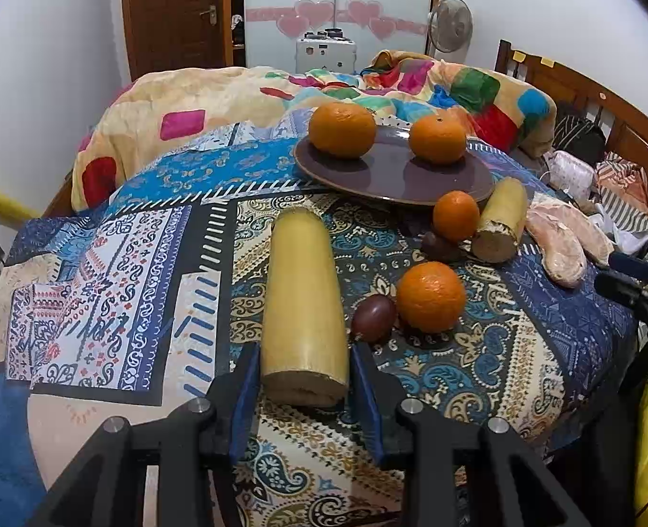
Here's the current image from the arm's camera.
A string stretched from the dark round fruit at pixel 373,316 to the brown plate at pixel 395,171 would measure 18.4 cm.
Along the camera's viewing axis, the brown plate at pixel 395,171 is 27.1 cm out.
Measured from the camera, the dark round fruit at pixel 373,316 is 13.5 cm away.
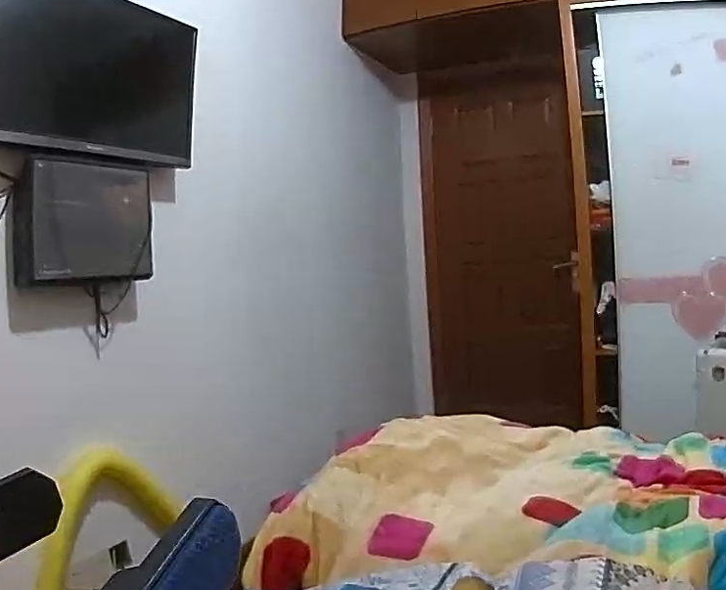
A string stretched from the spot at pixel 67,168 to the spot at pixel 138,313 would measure 46.1 cm.
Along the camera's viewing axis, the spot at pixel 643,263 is 211.4 cm out.
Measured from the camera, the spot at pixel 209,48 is 186.6 cm away.
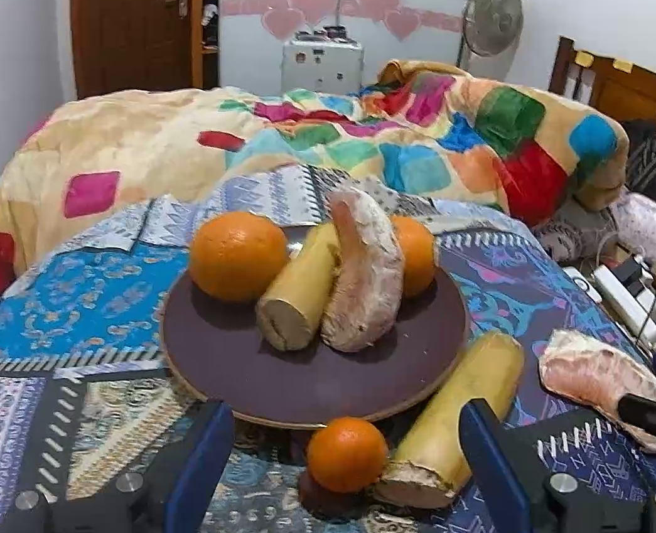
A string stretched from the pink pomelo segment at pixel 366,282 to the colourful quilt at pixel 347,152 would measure 43.9 cm.
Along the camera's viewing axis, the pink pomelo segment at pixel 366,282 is 21.2 cm out.
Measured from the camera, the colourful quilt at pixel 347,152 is 60.6 cm away.
